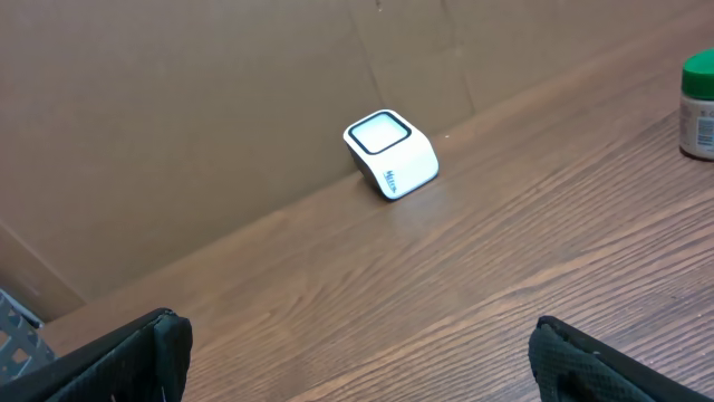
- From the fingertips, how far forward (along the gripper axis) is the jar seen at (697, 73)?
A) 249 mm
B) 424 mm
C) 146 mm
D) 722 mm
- A)
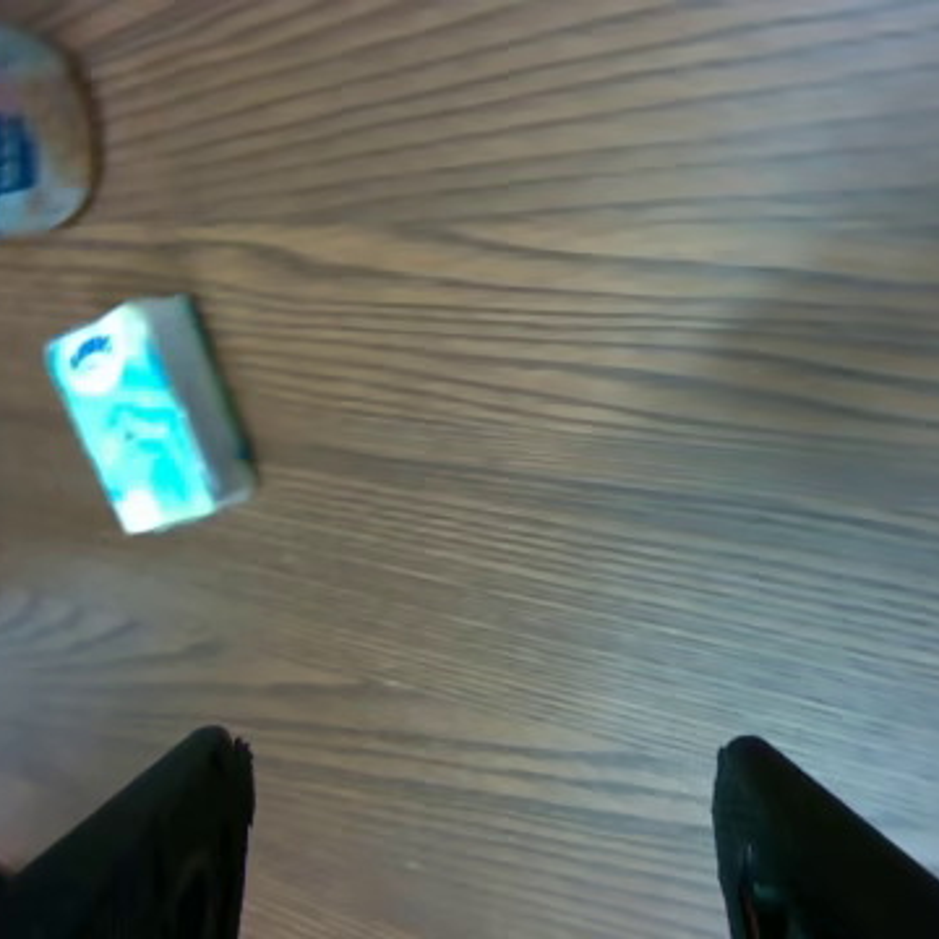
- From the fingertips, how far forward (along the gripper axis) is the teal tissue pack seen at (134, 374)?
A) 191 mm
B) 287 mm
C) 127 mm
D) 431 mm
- A)
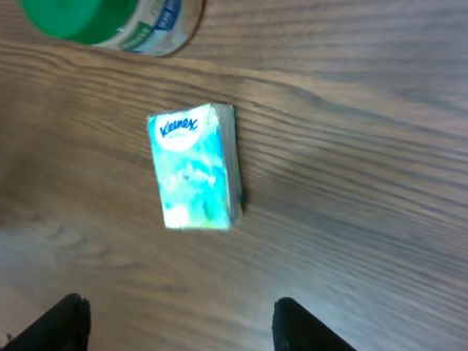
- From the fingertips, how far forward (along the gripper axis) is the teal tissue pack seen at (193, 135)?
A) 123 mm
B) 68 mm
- A)
